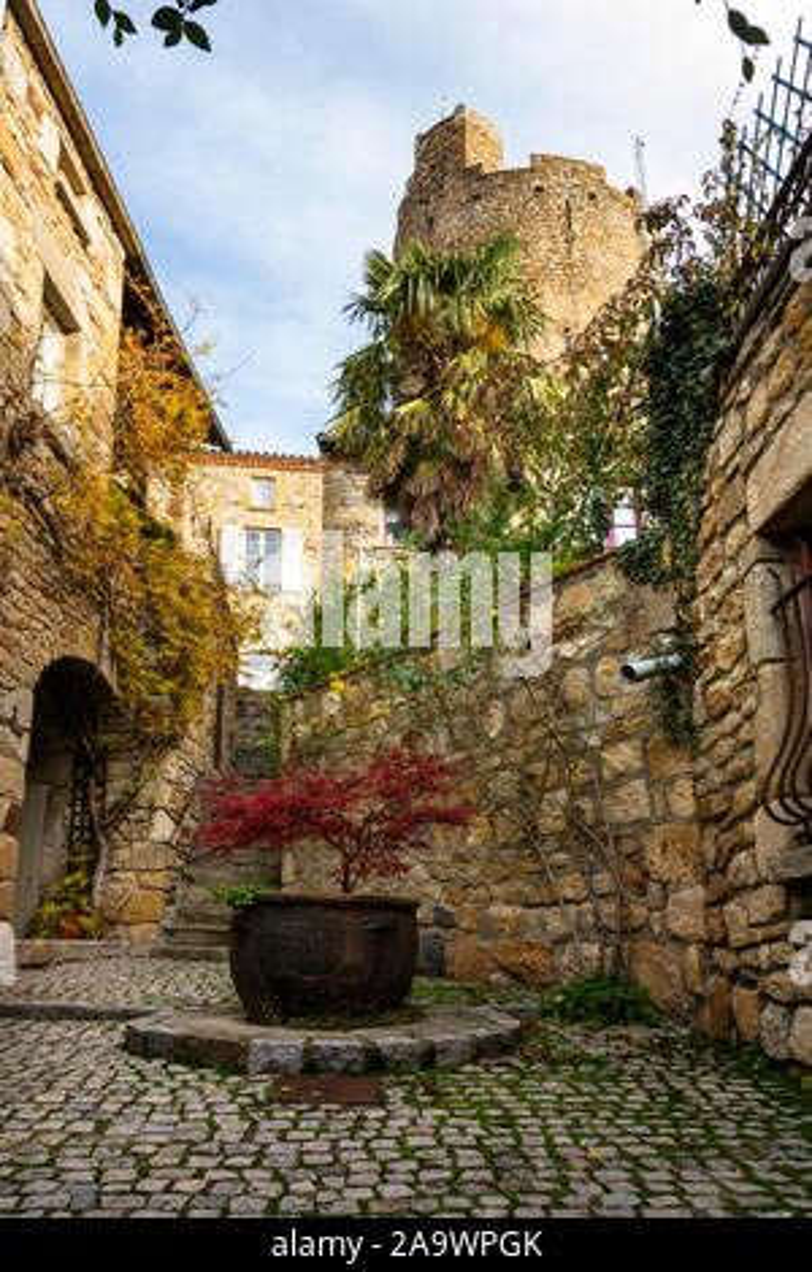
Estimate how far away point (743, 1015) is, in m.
3.673
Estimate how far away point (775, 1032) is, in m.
3.367
